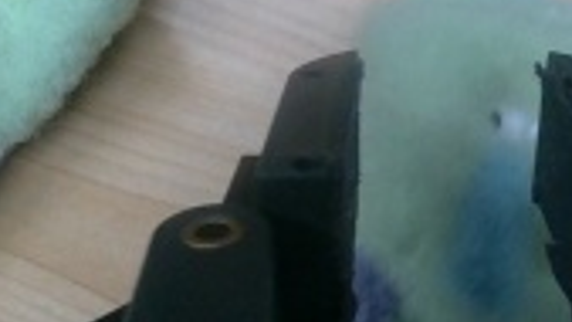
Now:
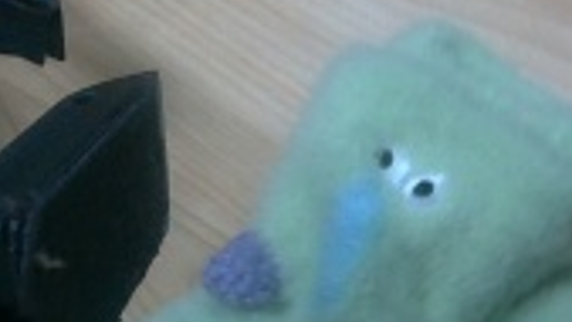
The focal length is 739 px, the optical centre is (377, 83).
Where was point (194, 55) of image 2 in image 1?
out of view
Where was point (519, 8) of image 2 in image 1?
out of view
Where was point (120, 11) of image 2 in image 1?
out of view
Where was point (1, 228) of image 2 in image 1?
on the gripper
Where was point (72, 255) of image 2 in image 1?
on the gripper
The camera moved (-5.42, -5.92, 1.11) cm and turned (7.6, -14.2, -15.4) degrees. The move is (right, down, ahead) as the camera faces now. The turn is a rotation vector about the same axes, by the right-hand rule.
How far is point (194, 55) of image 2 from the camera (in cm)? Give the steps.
Same point in image 1: out of view, so can't triangulate
Estimated depth ≈ 24.2 cm
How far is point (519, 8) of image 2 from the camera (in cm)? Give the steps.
Same point in image 1: out of view, so can't triangulate
Estimated depth ≈ 23.6 cm
